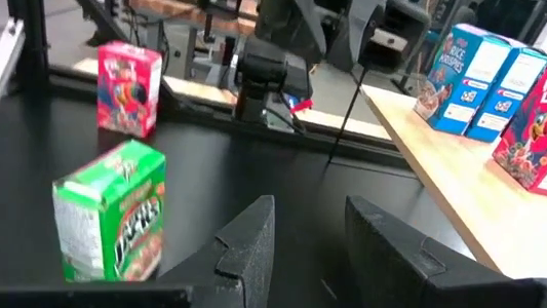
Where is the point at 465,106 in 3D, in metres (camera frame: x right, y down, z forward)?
(0.239, -0.059, 0.405)

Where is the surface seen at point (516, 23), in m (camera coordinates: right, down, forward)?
(3.031, -1.629, 4.005)

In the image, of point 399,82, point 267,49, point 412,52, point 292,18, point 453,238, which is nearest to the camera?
point 292,18

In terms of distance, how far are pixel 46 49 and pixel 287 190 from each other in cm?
44.3

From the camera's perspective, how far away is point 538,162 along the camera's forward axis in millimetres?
327

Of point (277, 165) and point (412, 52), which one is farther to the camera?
point (277, 165)

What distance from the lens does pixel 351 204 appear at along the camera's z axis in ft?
0.32

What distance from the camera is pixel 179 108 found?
0.59 m

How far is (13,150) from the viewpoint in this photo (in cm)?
42.0

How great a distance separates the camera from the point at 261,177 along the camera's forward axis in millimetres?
502

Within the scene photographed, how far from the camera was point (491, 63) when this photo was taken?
37.7 cm

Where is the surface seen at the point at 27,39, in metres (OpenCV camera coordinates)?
(-0.373, -0.173, 0.514)

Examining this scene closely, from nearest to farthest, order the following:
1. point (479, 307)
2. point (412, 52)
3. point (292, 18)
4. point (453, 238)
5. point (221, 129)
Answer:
point (479, 307) < point (292, 18) < point (412, 52) < point (453, 238) < point (221, 129)

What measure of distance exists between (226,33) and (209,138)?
1.10 meters

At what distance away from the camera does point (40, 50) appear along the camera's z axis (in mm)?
531

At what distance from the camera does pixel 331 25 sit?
0.872ft

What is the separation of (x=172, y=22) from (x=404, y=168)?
1291 mm

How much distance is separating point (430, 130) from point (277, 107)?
0.32m

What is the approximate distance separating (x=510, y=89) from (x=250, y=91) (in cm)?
37.9

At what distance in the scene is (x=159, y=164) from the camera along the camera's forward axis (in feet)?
0.87

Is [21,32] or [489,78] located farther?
[21,32]

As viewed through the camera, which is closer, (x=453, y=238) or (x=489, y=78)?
(x=489, y=78)

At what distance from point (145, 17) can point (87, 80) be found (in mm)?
1101
